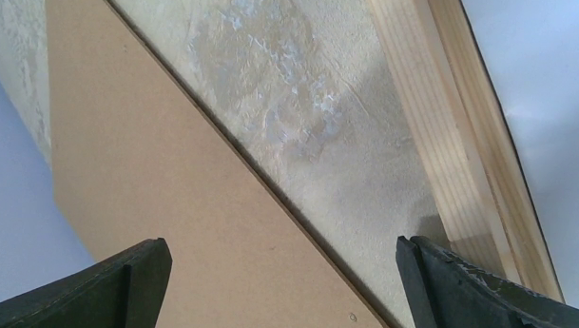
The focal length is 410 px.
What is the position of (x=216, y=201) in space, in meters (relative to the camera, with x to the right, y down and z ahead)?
(-0.041, 0.021, 0.235)

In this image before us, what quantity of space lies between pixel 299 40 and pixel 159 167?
5.94 inches

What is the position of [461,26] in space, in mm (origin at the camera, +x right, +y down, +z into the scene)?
(49, -39, 115)

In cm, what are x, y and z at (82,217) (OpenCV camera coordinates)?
(-21.6, 5.6, 43.4)

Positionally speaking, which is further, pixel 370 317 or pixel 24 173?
pixel 24 173

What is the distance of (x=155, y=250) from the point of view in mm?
136

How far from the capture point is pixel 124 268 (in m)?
0.114

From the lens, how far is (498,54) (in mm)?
113

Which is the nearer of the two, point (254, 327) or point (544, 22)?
point (544, 22)

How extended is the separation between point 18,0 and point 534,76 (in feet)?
1.274

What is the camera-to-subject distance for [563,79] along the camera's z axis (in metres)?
0.104

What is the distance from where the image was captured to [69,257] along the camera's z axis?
0.468 metres

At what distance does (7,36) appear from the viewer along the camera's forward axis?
399 millimetres

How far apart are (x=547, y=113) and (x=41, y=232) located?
50.5 cm

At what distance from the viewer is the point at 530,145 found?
0.115m

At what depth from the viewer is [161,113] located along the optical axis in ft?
0.796

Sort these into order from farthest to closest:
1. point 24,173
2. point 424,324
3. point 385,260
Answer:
point 24,173 → point 385,260 → point 424,324

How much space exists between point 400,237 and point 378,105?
1.93 inches

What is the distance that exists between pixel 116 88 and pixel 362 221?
19.0cm

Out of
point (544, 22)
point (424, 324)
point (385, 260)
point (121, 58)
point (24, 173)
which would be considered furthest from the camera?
point (24, 173)

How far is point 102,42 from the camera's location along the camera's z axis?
26.1cm

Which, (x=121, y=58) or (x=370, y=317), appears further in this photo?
(x=121, y=58)

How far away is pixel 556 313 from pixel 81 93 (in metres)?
0.330
